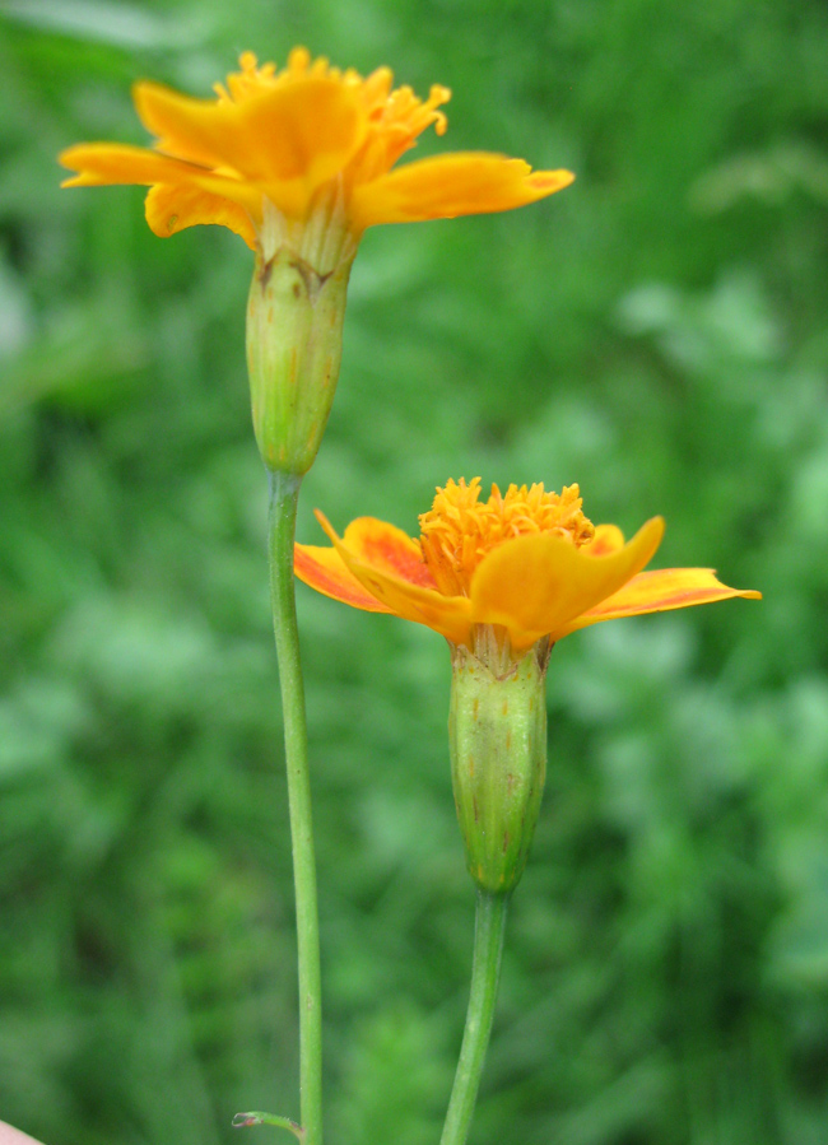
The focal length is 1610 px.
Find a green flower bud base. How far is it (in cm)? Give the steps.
Position in the image: (497, 760)
Opposite edges: (497, 659), (497, 893)
Size in pixels = 893 − 659 = 234 px
True size ≈ 1.6 cm
Depth = focal length × true size ÷ size in pixels = 1610 × 1.6 ÷ 234 = 11.0 cm
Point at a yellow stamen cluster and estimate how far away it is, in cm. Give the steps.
Position in the image: (372, 93)
Opposite edges: (232, 73), (443, 134)
Size in pixels = √((443 − 232)² + (134 − 73)²) = 220 px
True size ≈ 1.5 cm
Depth = focal length × true size ÷ size in pixels = 1610 × 1.5 ÷ 220 = 11.0 cm
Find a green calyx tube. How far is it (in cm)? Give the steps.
Position in the image: (296, 331)
Opposite edges: (283, 471), (324, 201)
Size in pixels = √((324 − 283)² + (471 − 201)²) = 273 px
True size ≈ 1.8 cm
Depth = focal length × true size ÷ size in pixels = 1610 × 1.8 ÷ 273 = 10.6 cm
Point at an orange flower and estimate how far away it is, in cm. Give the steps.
Position in the image: (301, 154)
Opposite edges: (68, 150), (572, 177)
Size in pixels = √((572 − 68)² + (177 − 150)²) = 505 px
True size ≈ 3.2 cm
Depth = focal length × true size ÷ size in pixels = 1610 × 3.2 ÷ 505 = 10.2 cm
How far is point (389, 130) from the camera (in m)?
0.104
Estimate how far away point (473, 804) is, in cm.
10.7
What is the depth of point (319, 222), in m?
0.105
